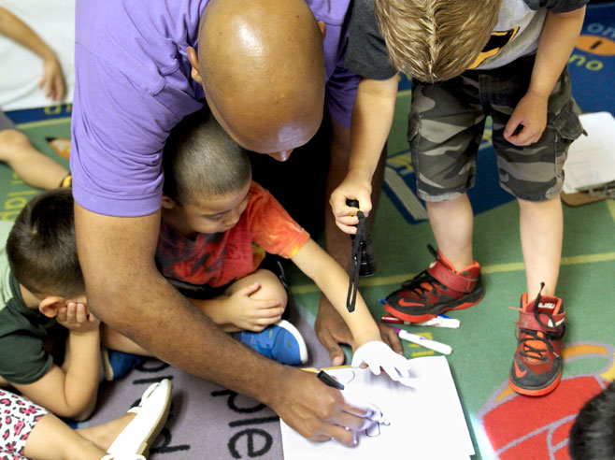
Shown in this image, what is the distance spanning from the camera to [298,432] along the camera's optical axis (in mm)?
1098

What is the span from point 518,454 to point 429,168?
51 centimetres

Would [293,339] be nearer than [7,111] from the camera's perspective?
Yes

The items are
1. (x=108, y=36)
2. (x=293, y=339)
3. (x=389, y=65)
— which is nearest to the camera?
(x=108, y=36)

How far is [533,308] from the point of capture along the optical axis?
4.07 feet

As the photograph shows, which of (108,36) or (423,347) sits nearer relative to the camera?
(108,36)

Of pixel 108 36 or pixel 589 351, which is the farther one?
pixel 589 351

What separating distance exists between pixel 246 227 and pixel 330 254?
0.19 m

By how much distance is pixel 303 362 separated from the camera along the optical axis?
126 cm

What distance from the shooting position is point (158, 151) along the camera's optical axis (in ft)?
3.13

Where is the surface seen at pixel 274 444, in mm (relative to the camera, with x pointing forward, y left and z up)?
(1146, 57, -369)

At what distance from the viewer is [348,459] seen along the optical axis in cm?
108

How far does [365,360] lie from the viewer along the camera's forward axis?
3.76 ft

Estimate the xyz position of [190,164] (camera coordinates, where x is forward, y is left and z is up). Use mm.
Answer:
(1034, 182, 102)

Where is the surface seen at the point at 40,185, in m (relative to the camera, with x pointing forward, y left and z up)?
(1.64, 0.65, 0.11)

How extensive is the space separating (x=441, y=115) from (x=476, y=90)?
0.24 ft

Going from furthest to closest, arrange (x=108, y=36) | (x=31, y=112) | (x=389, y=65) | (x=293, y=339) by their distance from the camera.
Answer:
(x=31, y=112)
(x=293, y=339)
(x=389, y=65)
(x=108, y=36)

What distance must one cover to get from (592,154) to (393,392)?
2.61 ft

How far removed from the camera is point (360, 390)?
3.81 feet

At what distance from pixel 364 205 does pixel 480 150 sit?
73 centimetres

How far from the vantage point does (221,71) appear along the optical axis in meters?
0.79

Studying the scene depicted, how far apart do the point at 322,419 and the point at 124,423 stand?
36 cm

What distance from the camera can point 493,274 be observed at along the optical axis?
1.39 m
